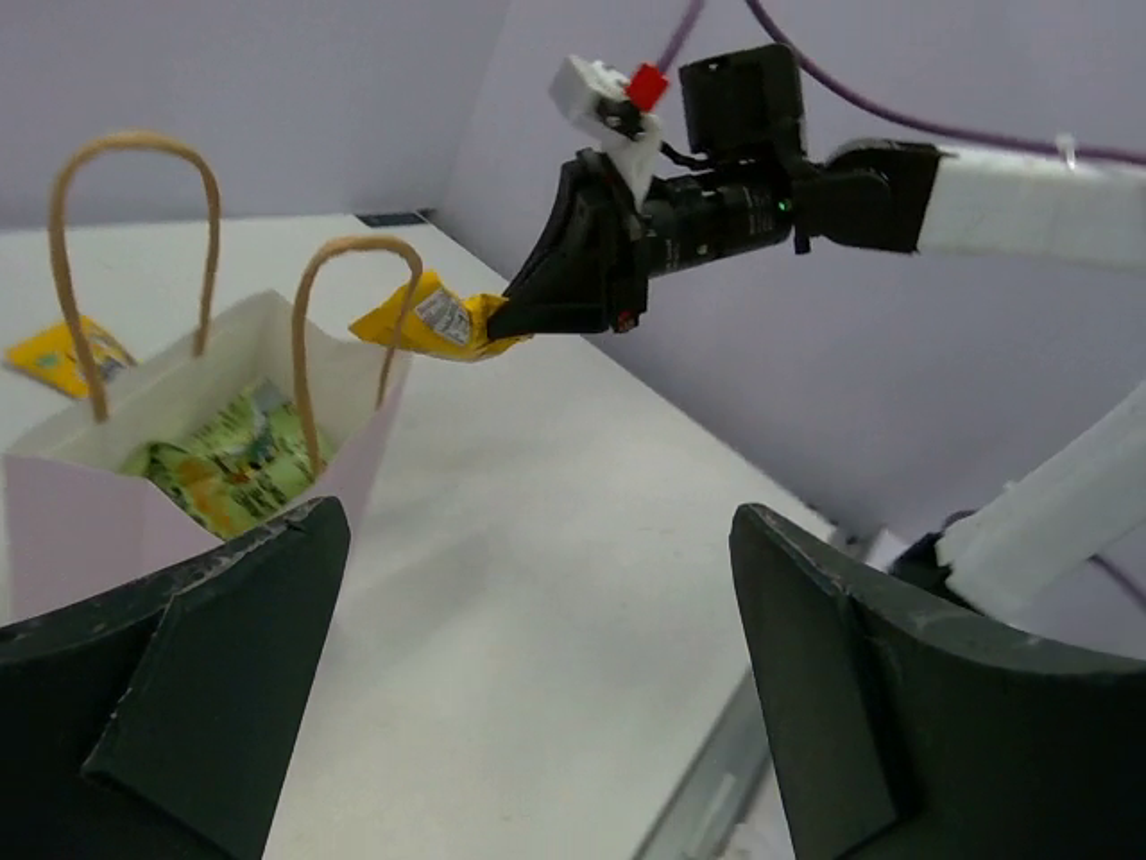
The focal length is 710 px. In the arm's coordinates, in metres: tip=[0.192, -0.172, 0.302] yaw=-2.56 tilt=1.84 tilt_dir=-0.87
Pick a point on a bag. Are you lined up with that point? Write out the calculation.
Bag: at (94, 529)
Going straight down, the gripper lands: below the picture
Offset right in the picture ≈ -0.113 m
Offset up in the picture ≈ 0.054 m
Picture right, in the arm's axes = (cos(yaw), sin(yaw)) = (cos(-2.56), sin(-2.56)) = (-0.836, -0.549)
Picture up, in the arm's axes = (-sin(yaw), cos(yaw)) = (0.549, -0.836)
Move = offset right × picture right + offset up × picture up = -0.113 × (-0.836, -0.549) + 0.054 × (0.549, -0.836) = (0.124, 0.017) m
Target = tip + move = (0.192, -0.172) + (0.124, 0.017) = (0.316, -0.155) m
Distance to move = √(0.124² + 0.017²) = 0.125 m
Lined up (within 0.02 m)? 0.125 ≥ 0.02, so no
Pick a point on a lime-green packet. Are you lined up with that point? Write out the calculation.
Lime-green packet: at (240, 466)
Going straight down, the gripper lands: below the picture
Offset right in the picture ≈ -0.094 m
Offset up in the picture ≈ 0.142 m
Picture right, in the arm's axes = (cos(yaw), sin(yaw)) = (cos(-2.56), sin(-2.56)) = (-0.836, -0.549)
Picture up, in the arm's axes = (-sin(yaw), cos(yaw)) = (0.549, -0.836)
Move = offset right × picture right + offset up × picture up = -0.094 × (-0.836, -0.549) + 0.142 × (0.549, -0.836) = (0.157, -0.067) m
Target = tip + move = (0.192, -0.172) + (0.157, -0.067) = (0.349, -0.239) m
Distance to move = √(0.157² + (-0.067)²) = 0.171 m
Lined up (within 0.02 m)? 0.171 ≥ 0.02, so no
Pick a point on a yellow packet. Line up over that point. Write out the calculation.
Yellow packet: at (443, 326)
Going straight down, the gripper lands: below the picture
Offset right in the picture ≈ -0.029 m
Offset up in the picture ≈ 0.285 m
Picture right, in the arm's axes = (cos(yaw), sin(yaw)) = (cos(-2.56), sin(-2.56)) = (-0.836, -0.549)
Picture up, in the arm's axes = (-sin(yaw), cos(yaw)) = (0.549, -0.836)
Move = offset right × picture right + offset up × picture up = -0.029 × (-0.836, -0.549) + 0.285 × (0.549, -0.836) = (0.181, -0.222) m
Target = tip + move = (0.192, -0.172) + (0.181, -0.222) = (0.373, -0.394) m
Distance to move = √(0.181² + (-0.222)²) = 0.286 m
Lined up already (within 0.02 m)? 0.286 ≥ 0.02, so no
